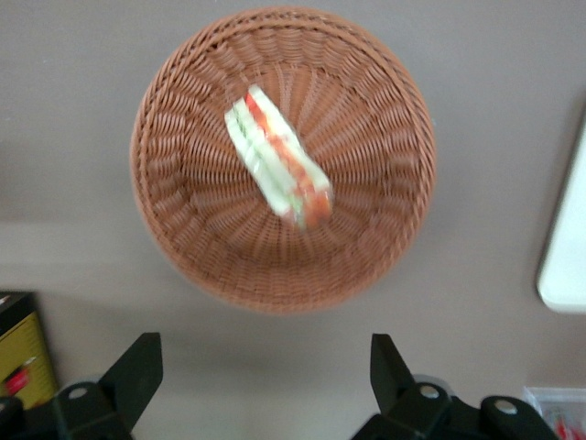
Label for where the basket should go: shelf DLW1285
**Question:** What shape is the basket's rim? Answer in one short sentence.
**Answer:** The rim is round.

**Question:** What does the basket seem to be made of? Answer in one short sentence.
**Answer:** It seems to be made of woven wicker.

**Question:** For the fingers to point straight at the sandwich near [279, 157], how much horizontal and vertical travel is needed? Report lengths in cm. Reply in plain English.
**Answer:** Go 0.0 centimetres right and 8.5 centimetres up.

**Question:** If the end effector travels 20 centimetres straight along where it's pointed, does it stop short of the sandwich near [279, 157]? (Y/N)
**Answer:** N

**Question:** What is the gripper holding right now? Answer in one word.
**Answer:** Nothing

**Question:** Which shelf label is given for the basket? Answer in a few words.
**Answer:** Shelf DLW1285

